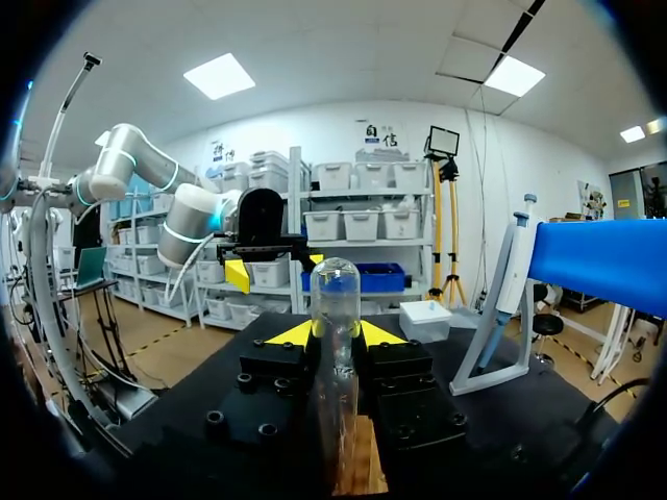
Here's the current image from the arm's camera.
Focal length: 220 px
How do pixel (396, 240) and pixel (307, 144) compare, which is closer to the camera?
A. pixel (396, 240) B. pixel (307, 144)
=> A
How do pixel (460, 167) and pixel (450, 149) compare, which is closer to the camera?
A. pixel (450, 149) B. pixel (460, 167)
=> A
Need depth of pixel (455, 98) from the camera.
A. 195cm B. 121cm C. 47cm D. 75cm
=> A
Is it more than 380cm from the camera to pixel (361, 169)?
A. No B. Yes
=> A
